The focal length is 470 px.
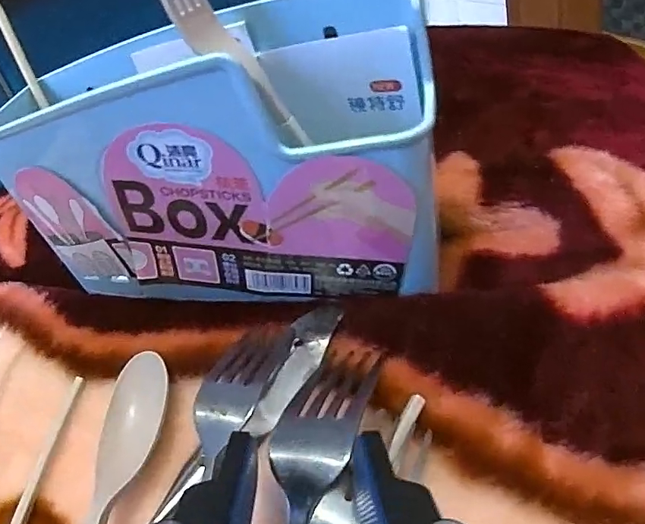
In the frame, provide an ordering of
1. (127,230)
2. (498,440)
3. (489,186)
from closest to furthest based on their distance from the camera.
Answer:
(498,440) < (127,230) < (489,186)

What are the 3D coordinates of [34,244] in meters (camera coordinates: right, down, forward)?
(-0.204, -0.019, 0.288)

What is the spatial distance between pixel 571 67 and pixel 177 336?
324 mm

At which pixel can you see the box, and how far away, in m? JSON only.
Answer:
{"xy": [223, 196], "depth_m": 0.155}

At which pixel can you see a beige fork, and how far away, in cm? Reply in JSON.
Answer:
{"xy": [193, 14], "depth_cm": 14.6}

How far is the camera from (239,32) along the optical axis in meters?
0.168

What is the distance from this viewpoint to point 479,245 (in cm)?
20.7

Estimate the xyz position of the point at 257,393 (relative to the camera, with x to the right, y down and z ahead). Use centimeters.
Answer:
(-2.1, 4.2, 14.6)

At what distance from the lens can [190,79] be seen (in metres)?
0.123

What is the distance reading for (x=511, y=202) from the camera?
0.672 ft

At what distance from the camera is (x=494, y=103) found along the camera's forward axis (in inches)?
10.47

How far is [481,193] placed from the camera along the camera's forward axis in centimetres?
21.1

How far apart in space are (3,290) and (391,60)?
0.846 ft

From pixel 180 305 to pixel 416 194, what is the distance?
11.4 centimetres

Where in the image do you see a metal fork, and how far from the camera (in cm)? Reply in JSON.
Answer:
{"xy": [314, 431], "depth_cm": 12.9}

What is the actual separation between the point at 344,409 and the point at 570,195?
0.492 feet

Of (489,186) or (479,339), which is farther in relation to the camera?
(489,186)

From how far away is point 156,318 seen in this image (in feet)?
0.647

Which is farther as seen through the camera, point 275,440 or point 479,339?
point 479,339

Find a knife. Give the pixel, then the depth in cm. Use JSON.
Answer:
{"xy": [306, 356], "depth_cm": 16.4}

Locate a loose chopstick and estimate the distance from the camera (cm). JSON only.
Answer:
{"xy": [36, 479], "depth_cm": 14.6}

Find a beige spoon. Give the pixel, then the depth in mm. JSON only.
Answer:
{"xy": [132, 424], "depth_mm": 149}

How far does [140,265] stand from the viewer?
7.45 inches
